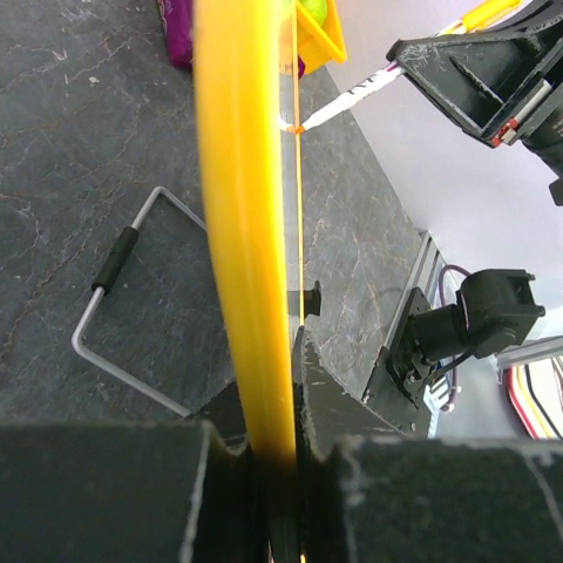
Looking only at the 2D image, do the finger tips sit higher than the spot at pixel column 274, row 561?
yes

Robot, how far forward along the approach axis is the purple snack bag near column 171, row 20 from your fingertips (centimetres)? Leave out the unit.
34.9

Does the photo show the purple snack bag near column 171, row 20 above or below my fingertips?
above

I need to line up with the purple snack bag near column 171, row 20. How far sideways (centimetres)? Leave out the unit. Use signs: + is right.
-9.8

